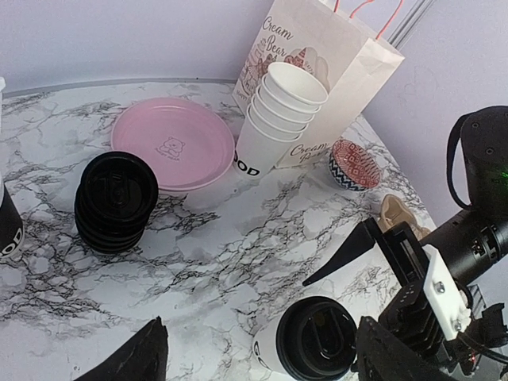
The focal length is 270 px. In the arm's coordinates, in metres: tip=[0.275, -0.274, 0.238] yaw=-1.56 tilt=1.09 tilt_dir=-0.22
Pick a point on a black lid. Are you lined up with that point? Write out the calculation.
Black lid: pixel (316, 349)
Spot straight below the gripper: (183, 348)
Gap right in the picture ≈ 0.098 m
Gap up in the picture ≈ -0.002 m
Picture right, in the arm's axes = (cos(yaw), sin(yaw)) = (cos(-1.56), sin(-1.56)) = (0.011, -1.000)
Picture up, in the arm's axes = (-sin(yaw), cos(yaw)) = (1.000, 0.011)
Move = gap right * picture right + gap up * picture up = 0.098 * (0.011, -1.000) + (-0.002) * (1.000, 0.011) = (-0.001, -0.098) m
New position = tip + move = (0.275, -0.274) + (-0.001, -0.098) = (0.274, -0.372) m
Distance to move = sqrt((-0.001)^2 + (-0.098)^2) = 0.098 m
Lined up (within 0.02 m)? 0.098 >= 0.02, so no
